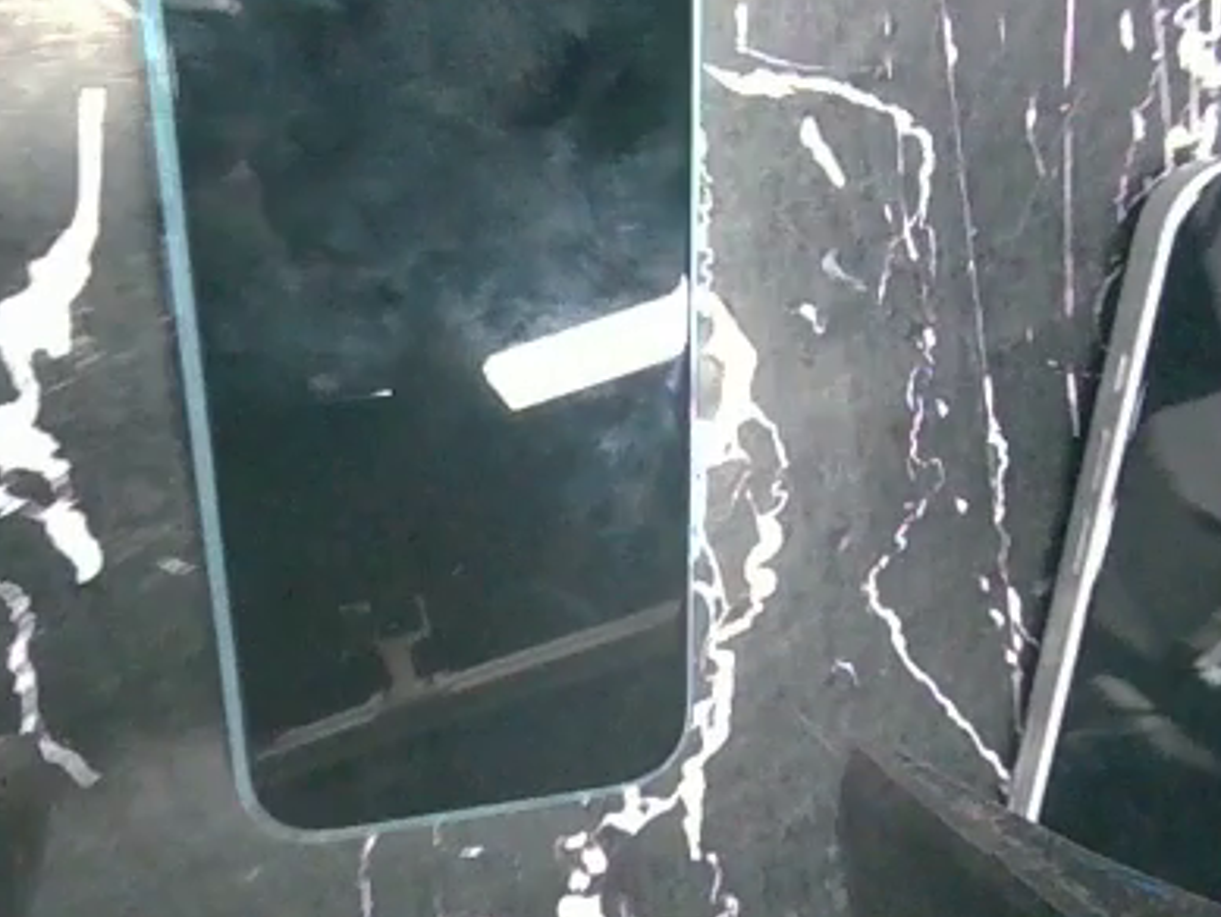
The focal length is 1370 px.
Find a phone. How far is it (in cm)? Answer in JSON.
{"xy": [412, 1], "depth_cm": 17.6}
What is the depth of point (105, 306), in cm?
18.2
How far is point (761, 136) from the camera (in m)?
0.196
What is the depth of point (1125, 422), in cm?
21.7
